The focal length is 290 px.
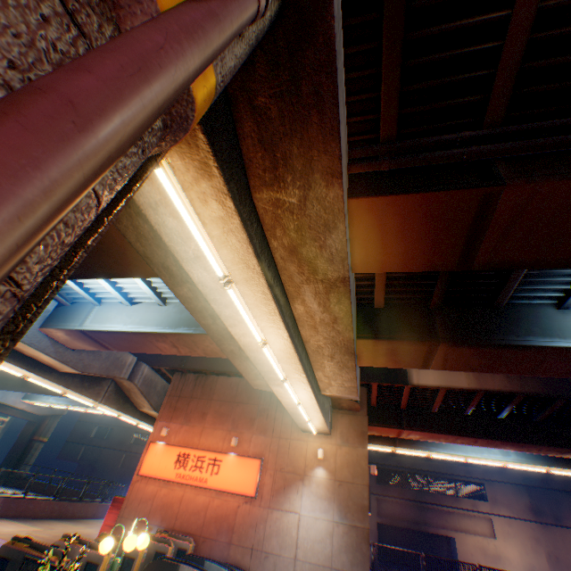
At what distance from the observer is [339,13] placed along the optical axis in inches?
154

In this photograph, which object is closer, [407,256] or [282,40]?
[282,40]

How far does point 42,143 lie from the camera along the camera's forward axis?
52 cm

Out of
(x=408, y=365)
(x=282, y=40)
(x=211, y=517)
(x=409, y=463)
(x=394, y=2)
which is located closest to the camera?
(x=282, y=40)

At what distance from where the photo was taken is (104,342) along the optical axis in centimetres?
1324

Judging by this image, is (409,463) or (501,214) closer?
(501,214)

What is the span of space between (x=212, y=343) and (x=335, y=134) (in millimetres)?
9535

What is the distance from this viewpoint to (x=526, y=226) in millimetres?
5145

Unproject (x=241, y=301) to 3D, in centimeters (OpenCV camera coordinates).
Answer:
(-90, 32, 582)

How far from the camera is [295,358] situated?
7727 millimetres

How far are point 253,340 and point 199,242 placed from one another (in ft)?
11.5

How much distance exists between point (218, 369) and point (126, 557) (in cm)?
957

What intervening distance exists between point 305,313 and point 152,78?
254 inches

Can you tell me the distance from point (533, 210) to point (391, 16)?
3.88 meters

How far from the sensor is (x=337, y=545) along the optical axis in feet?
39.4

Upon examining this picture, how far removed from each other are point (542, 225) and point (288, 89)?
196 inches

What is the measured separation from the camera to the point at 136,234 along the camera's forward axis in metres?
5.68

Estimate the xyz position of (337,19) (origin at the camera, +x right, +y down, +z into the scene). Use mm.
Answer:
(658, -3360, 3602)

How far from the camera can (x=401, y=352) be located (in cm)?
962

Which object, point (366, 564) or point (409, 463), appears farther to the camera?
point (409, 463)

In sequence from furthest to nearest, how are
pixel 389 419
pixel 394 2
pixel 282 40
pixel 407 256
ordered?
pixel 389 419 > pixel 407 256 > pixel 394 2 > pixel 282 40

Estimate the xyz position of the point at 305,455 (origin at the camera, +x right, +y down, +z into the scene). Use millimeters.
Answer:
(1008, 8534, 14336)

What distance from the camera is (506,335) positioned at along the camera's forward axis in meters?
8.41
